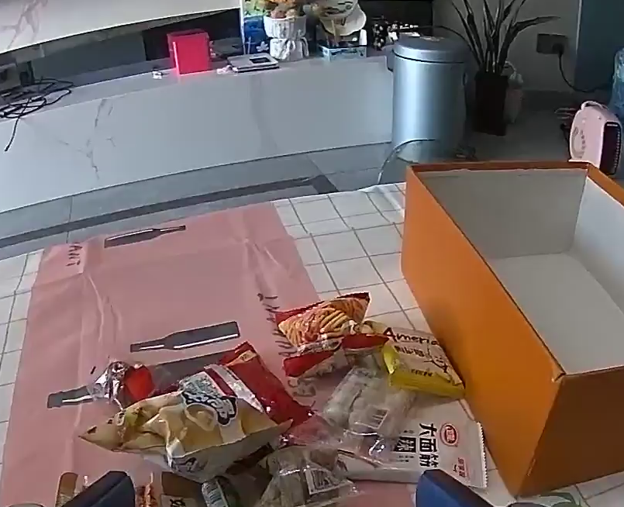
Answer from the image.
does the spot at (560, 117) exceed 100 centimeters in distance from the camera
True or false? True
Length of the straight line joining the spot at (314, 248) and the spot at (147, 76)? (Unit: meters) 1.509 meters
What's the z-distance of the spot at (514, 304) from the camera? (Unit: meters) 0.353 meters
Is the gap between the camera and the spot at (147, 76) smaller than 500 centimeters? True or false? True
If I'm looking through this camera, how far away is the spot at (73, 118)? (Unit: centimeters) 169.9 centimeters
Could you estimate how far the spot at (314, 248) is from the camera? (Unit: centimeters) 63.7 centimeters
